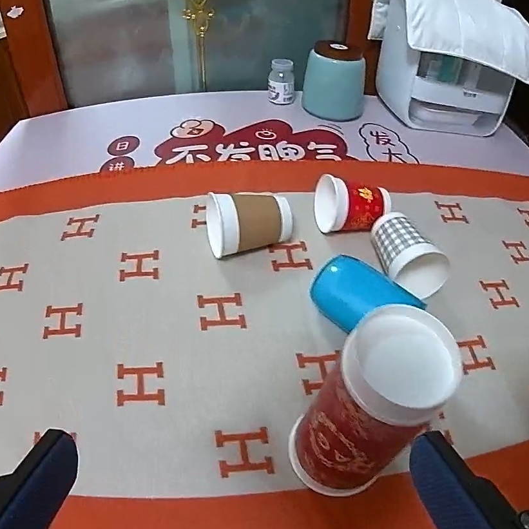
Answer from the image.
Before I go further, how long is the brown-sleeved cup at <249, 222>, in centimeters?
Best guess, 10.9 centimeters.
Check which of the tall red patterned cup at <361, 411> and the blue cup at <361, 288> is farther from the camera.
I'd go with the blue cup.
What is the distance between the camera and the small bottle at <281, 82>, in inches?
Maybe 27.2 inches.
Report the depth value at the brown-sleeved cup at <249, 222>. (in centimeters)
About 44.1 centimeters.
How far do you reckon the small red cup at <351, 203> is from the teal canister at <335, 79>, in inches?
Around 13.6 inches.
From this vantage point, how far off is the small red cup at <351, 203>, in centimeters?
About 45.8 centimeters from the camera.
